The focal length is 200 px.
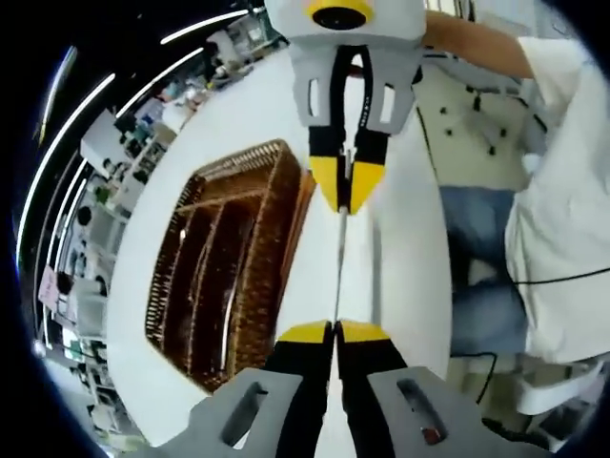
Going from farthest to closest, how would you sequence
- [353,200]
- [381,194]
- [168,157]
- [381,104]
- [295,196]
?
[168,157] → [295,196] → [381,194] → [353,200] → [381,104]

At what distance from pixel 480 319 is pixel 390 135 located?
0.369 m

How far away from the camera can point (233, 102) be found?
2.129 ft

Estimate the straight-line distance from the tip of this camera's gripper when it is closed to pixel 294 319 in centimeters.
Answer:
9.7

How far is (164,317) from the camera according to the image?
0.215 m

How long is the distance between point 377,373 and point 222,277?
24.8 cm

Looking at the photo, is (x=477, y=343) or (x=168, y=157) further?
(x=168, y=157)

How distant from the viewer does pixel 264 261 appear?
0.699 feet

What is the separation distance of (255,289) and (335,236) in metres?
0.107

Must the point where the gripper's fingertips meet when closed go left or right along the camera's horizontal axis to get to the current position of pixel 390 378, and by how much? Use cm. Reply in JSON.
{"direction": "right", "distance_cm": 2.4}

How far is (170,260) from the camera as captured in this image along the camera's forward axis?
302mm

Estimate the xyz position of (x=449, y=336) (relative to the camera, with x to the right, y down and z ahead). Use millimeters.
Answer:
(119, 96, 147)

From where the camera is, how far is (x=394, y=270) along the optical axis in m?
0.195

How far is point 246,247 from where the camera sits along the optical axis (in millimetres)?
266

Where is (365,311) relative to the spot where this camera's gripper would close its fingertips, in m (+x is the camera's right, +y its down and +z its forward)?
(0.044, 0.025, 0.063)

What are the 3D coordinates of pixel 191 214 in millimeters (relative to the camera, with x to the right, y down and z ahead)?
(-243, -38, 311)

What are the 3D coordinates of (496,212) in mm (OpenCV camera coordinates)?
(392, -51, 335)

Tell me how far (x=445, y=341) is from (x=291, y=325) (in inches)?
6.37

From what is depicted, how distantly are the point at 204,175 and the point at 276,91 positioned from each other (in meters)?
0.392

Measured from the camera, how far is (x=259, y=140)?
391 mm

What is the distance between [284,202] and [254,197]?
41mm

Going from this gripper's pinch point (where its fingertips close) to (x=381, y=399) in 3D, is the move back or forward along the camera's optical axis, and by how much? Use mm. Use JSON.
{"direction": "back", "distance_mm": 82}

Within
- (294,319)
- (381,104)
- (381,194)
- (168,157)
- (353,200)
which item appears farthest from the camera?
(168,157)

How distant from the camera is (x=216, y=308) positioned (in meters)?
0.229

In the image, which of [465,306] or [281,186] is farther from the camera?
[465,306]

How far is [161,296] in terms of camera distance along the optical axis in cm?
27.4

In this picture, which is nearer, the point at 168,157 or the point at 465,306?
the point at 465,306
